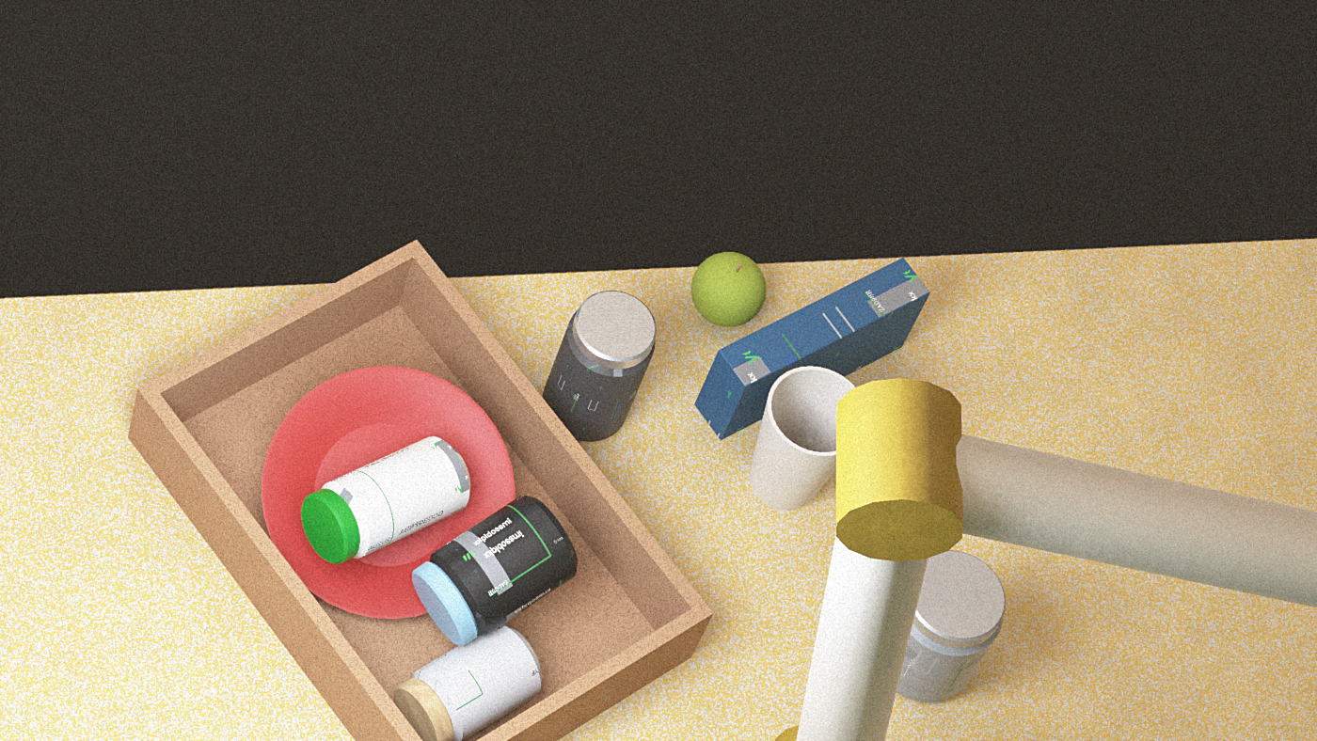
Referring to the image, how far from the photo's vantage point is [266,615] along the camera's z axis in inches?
114.53

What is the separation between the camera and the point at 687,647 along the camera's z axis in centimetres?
294.6

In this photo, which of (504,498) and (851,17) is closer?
(504,498)

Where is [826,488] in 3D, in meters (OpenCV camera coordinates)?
(0.132, 0.093, 3.081)

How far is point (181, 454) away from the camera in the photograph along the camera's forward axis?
9.509 ft

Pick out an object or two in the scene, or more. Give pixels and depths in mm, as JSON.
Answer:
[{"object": "jar", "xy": [951, 626], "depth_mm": 2917}]

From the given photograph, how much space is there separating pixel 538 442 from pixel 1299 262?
0.716 metres

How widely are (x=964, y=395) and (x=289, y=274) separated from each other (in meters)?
0.911

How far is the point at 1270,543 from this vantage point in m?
2.473

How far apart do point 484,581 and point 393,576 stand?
0.372 ft

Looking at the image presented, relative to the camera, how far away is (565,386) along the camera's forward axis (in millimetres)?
3001

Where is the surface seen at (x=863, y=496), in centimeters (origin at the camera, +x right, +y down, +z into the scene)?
(12.4, 7.6, 237.6)

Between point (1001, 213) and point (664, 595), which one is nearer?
point (664, 595)

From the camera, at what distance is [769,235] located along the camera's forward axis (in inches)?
156.19

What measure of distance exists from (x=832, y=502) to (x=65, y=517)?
600 millimetres

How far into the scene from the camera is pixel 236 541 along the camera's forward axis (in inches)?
113.74

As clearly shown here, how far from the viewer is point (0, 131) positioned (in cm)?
383.3

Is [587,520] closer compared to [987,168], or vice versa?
[587,520]
